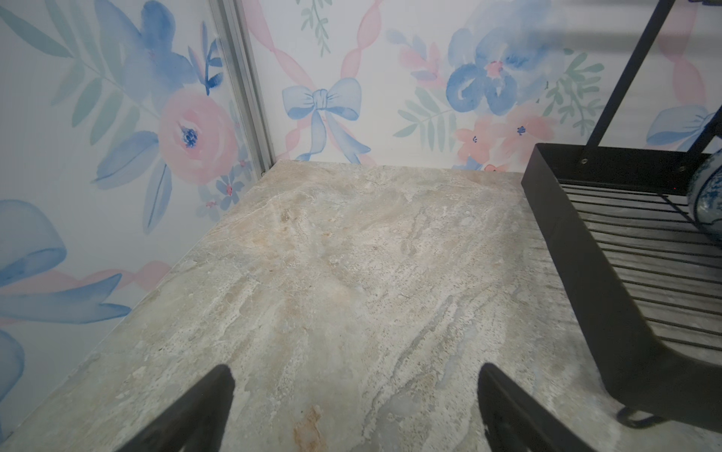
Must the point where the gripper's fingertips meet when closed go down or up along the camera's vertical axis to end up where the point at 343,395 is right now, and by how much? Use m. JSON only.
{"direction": "down", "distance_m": 0.057}

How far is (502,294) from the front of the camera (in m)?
0.237

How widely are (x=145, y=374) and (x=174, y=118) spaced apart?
28.4 centimetres

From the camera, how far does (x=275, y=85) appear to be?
0.439 metres

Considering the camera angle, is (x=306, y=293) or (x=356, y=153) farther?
(x=356, y=153)

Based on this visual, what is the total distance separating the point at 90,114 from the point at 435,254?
1.202ft

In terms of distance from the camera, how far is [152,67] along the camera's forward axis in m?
0.293

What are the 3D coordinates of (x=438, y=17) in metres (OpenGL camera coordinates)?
(0.115, 0.277, -0.348)

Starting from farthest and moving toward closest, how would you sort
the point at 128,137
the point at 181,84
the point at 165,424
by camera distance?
1. the point at 181,84
2. the point at 128,137
3. the point at 165,424

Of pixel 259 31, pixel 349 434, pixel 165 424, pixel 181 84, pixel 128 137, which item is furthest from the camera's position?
pixel 259 31

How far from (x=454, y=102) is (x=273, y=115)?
12.51 inches

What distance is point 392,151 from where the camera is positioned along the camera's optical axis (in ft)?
1.517

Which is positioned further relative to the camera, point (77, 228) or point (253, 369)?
point (77, 228)

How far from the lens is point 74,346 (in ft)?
0.798

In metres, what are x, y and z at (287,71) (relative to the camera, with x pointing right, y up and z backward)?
(-0.114, 0.252, -0.423)

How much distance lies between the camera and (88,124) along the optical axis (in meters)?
0.240

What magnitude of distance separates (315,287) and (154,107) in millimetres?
279

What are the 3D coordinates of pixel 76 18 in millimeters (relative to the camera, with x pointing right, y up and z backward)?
(-246, 177, -223)

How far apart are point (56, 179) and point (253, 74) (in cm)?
30.2

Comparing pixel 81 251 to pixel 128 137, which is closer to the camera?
pixel 81 251

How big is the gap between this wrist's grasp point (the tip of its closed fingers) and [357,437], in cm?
9.7

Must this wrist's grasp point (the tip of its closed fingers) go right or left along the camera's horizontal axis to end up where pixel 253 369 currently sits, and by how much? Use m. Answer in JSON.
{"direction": "left", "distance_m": 0.078}

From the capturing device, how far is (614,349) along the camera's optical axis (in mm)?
153

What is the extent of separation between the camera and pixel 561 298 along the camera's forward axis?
23.2 cm

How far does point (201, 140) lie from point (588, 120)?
57.9cm

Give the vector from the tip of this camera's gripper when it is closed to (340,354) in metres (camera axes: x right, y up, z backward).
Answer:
(-0.011, -0.040, -0.107)

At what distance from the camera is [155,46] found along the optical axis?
29.5cm
